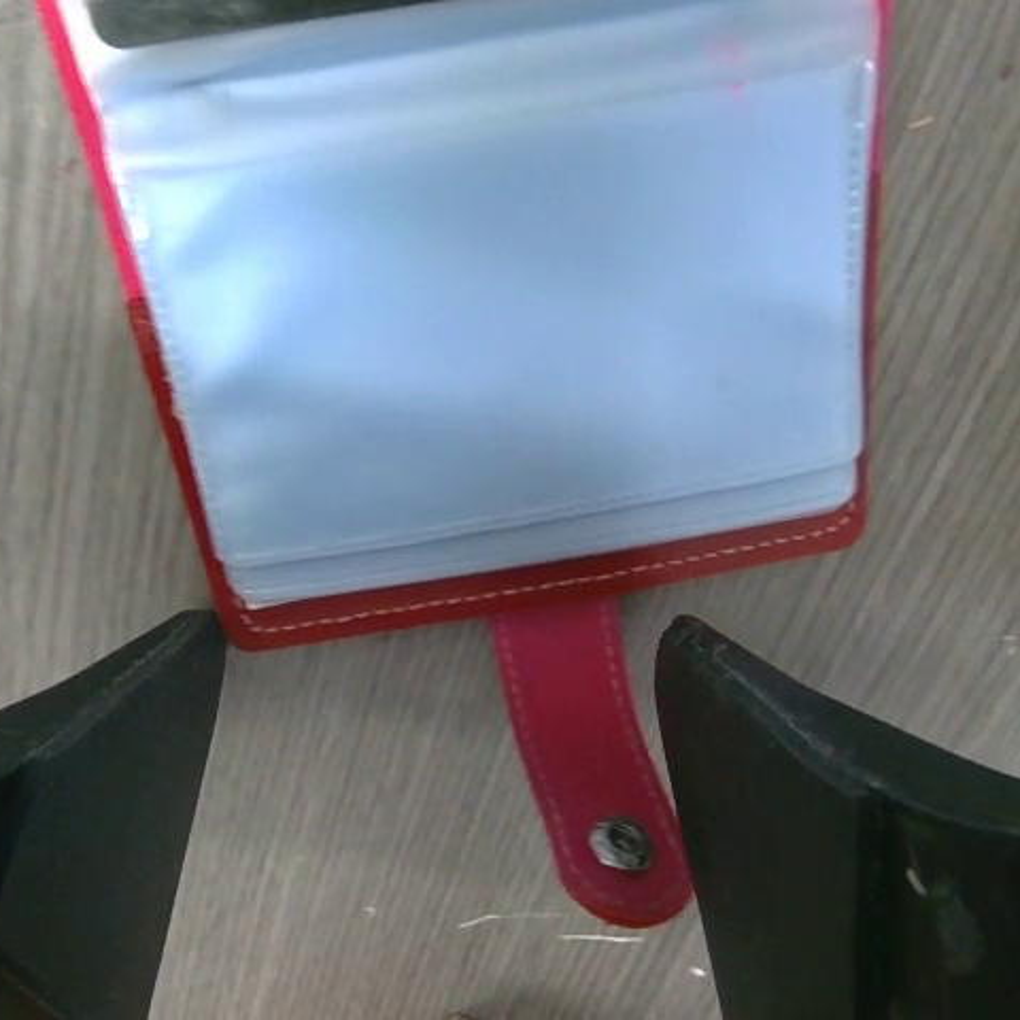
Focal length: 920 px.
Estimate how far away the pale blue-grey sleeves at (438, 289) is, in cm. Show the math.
Physical size ≈ 9.4 cm
Edge pixels: (162, 332), (866, 225)
Size in the image = sqrt((866 - 162)^2 + (332 - 225)^2) = 712 px
Distance from the camera = focal length * physical size / size in the image = 920 * 9.4 / 712 = 12.1 cm
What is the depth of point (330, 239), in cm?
11.7
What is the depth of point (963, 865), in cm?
6.1
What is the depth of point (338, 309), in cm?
12.1
